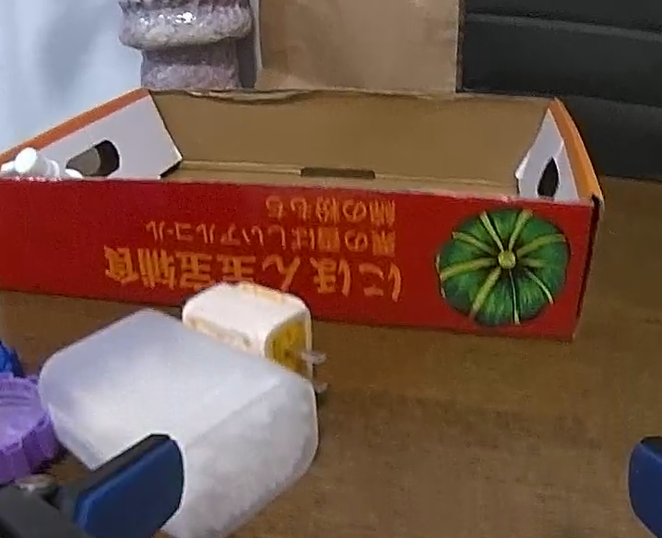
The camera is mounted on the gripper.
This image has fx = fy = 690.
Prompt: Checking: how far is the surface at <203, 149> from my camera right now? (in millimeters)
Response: approximately 549 millimeters

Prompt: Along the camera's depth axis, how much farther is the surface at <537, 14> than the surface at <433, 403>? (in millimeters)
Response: approximately 239 millimeters

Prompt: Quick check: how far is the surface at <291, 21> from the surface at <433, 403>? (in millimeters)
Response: approximately 471 millimeters

